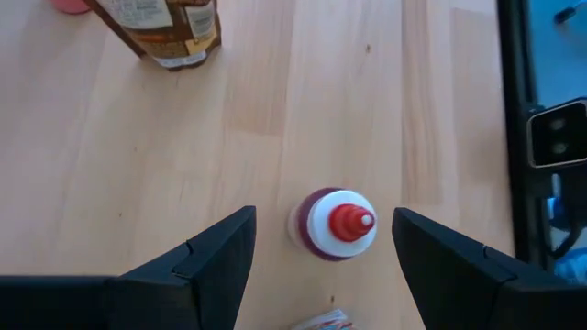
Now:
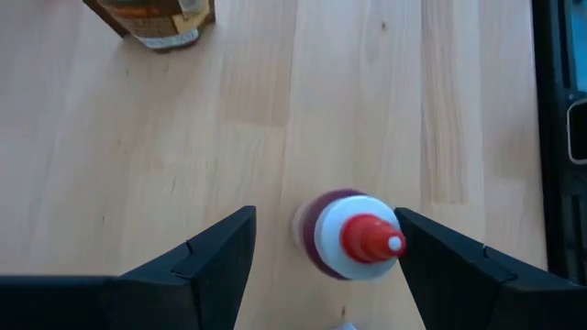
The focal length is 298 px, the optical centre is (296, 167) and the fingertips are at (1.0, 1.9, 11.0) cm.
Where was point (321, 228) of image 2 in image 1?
[313, 219]
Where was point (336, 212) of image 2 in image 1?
[324, 203]
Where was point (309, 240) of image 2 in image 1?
[303, 231]
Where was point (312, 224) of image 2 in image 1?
[305, 217]
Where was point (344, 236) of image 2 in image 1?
[331, 222]
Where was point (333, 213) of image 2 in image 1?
[322, 204]
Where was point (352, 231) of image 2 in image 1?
[338, 217]
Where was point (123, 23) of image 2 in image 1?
[142, 46]
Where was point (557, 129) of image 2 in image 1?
[520, 139]
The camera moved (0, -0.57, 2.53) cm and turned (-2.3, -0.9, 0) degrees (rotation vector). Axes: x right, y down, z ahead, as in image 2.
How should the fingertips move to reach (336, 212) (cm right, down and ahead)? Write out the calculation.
Match in image 1: (324, 203)
Lens distortion: small
With the camera's turn undone = (324, 203) rotated by (2.3, 0.9, 0) degrees = (329, 191)
Disparity in y = 191 - 212 = -21 px
Pixels from centre = 191 - 167 = 24 px
Depth = (focal length * move down - pixels from centre * move ahead) / disparity = (298 * (-0.57) - 24 * 2.53) / (-21) = (-169.86 - 60.72) / (-21) = -230.58 / (-21) = 11.0 cm
Right of the camera = (x - centre x) * depth / focal length = (336 - 296) * 11.0 / 298 = 1.5 cm
Down from the camera = (y - centre y) * depth / focal length = (212 - 167) * 11.0 / 298 = 1.7 cm
From the fingertips = (right, down, depth) - fingertips = (1.5, 1.7, 11.0) - (1.0, 1.9, 11.0) = (0.5, -0.2, 0.0) cm
Between the fingers? yes
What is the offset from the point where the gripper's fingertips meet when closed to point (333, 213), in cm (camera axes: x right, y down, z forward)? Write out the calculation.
Match in image 1: (322, 204)
Lens distortion: small
With the camera's turn undone = (322, 204) rotated by (2.3, 0.9, 0) degrees = (327, 192)
Disparity in y = 192 - 213 = -21 px
Pixels from centre = 192 - 167 = 25 px
Depth = (focal length * move down - pixels from centre * move ahead) / disparity = (298 * (-0.57) - 25 * 2.53) / (-21) = (-169.86 - 63.25) / (-21) = -233.11 / (-21) = 11.1 cm
Right of the camera = (x - centre x) * depth / focal length = (333 - 296) * 11.1 / 298 = 1.4 cm
Down from the camera = (y - centre y) * depth / focal length = (213 - 167) * 11.1 / 298 = 1.7 cm
From the fingertips = (right, down, depth) - fingertips = (1.4, 1.7, 11.1) - (1.0, 1.9, 11.0) = (0.4, -0.2, 0.1) cm
Between the fingers? yes
